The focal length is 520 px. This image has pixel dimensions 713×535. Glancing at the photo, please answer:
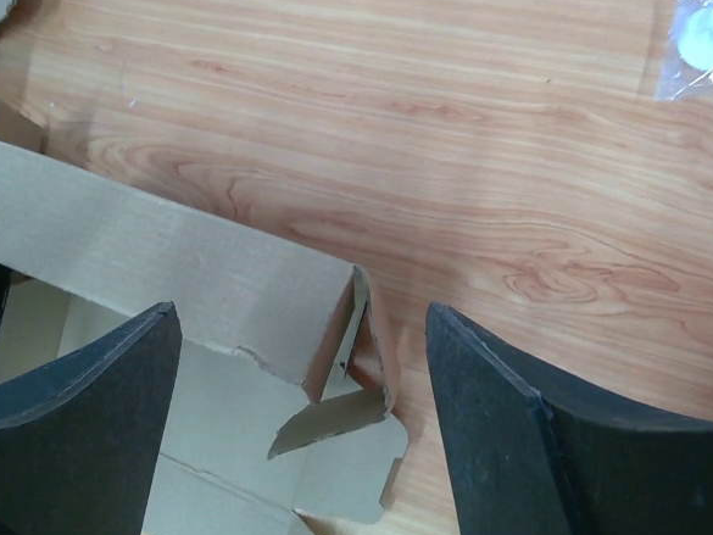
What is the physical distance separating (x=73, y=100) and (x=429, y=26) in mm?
240

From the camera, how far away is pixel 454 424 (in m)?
0.123

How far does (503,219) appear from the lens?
0.292m

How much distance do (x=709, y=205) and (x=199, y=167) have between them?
0.280 meters

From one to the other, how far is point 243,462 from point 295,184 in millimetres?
167

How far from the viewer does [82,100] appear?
337 millimetres

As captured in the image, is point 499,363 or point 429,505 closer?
point 499,363

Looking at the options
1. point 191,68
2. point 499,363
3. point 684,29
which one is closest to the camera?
point 499,363

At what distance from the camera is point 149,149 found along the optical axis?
327 millimetres

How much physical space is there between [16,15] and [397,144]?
0.298m

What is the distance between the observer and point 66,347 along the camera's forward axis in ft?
1.071

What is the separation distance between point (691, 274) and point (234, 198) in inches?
9.79

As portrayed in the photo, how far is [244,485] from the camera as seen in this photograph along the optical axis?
0.302 m

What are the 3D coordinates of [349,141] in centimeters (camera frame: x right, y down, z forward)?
(-0.5, -7.4, 30.8)

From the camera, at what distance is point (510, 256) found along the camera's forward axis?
290 millimetres

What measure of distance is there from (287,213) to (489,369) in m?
0.227

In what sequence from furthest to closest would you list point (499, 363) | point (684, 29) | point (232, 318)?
point (684, 29) → point (232, 318) → point (499, 363)

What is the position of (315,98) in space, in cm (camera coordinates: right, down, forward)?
(-2.5, -10.2, 31.3)

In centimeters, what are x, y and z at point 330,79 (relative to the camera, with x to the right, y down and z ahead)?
(-1.6, -11.3, 31.2)

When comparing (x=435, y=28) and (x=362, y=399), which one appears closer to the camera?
(x=362, y=399)

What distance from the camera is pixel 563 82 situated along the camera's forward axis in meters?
0.292

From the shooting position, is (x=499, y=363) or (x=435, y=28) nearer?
(x=499, y=363)

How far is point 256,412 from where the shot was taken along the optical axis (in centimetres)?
30.4
